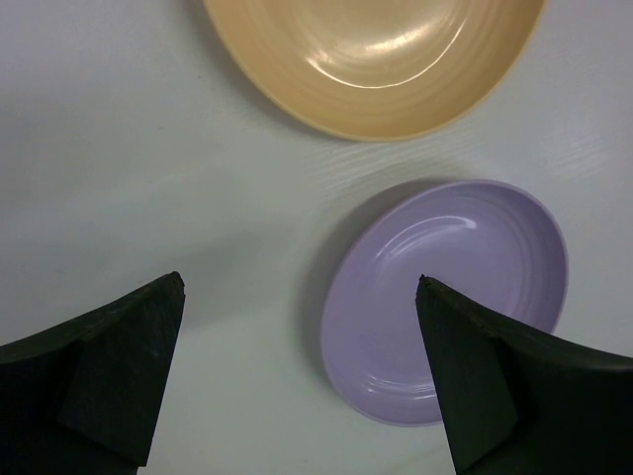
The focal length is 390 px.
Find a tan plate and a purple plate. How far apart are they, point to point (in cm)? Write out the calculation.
Tan plate: at (366, 69), depth ≈ 22.6 cm
Purple plate: at (482, 237), depth ≈ 28.5 cm
Gap in the image plane ≈ 13.4 cm
Depth gap = 28.5 − 22.6 = 5.9 cm
Total distance = √(gap in the image plane² + depth gap²) = √(13.4² + 5.9²) = 14.6 cm
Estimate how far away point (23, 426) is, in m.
0.067
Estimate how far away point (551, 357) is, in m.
0.070
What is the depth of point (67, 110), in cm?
19.9
